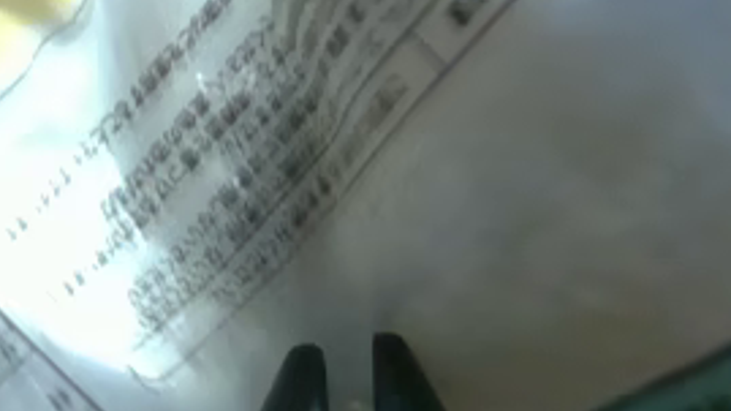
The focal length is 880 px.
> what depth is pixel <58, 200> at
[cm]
approximately 10.8cm
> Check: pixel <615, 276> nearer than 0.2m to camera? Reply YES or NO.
YES
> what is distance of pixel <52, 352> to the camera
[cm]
approximately 11.0cm
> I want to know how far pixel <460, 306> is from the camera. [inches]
approximately 3.9in
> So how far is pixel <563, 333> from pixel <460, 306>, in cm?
approximately 1.1cm
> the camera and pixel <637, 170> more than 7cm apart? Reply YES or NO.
YES
